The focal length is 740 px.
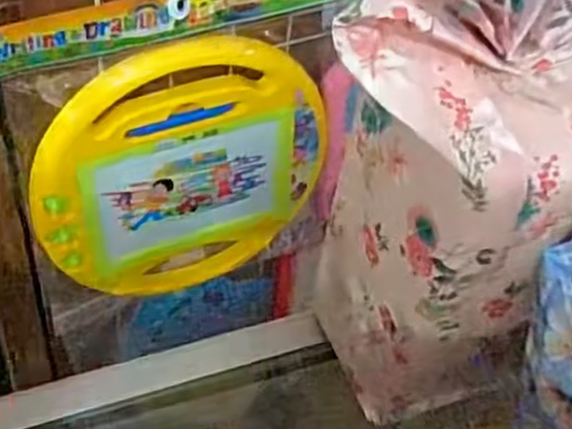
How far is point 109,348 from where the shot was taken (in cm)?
79.4

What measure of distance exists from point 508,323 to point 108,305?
48.0cm

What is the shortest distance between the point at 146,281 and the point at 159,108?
0.723 feet

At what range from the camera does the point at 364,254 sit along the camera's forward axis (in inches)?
15.73

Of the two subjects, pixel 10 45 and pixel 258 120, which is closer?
pixel 10 45

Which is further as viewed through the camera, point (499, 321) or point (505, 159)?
point (499, 321)

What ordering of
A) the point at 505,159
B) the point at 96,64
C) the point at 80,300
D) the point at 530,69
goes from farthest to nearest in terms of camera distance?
1. the point at 80,300
2. the point at 96,64
3. the point at 530,69
4. the point at 505,159

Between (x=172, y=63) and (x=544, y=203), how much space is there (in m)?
0.366

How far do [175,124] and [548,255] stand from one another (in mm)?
359

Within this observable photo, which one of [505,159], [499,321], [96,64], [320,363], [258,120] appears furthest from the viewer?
[258,120]

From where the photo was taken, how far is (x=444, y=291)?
0.346 meters

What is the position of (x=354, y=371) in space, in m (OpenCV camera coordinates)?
(0.037, 0.090, 0.449)

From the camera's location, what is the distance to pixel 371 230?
0.384 meters

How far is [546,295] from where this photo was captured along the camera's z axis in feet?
1.134

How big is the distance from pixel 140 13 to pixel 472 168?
341 millimetres

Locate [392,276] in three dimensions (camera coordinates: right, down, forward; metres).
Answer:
(0.050, 0.030, 0.380)

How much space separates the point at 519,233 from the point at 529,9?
0.092 m

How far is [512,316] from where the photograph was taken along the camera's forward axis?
0.381 metres

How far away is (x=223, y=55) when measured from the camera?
62.0 centimetres

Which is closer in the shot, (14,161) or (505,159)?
(505,159)

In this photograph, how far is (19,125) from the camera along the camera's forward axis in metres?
0.575

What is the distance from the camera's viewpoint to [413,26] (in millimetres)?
285

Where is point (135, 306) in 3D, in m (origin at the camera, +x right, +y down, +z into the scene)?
(-0.161, 0.097, 0.782)
